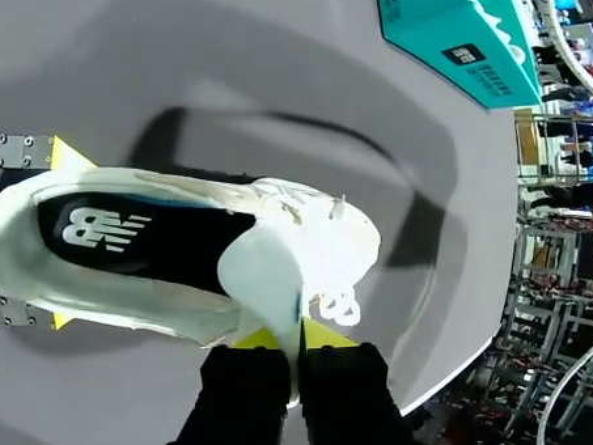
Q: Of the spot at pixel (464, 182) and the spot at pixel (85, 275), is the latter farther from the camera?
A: No
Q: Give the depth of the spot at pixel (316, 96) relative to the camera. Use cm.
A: About 25.8 cm
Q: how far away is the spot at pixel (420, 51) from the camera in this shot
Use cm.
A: About 31.4 cm
